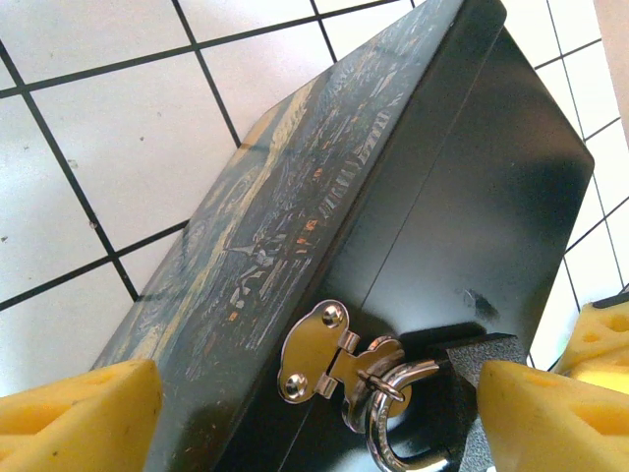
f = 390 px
Is the silver hasp in excess of 5 cm from the lens? Reply YES or NO. YES
Where in the image do you see a padlock, and how far from the camera (in cm)? (467, 393), 10 cm
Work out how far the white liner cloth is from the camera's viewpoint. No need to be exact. Not in frame
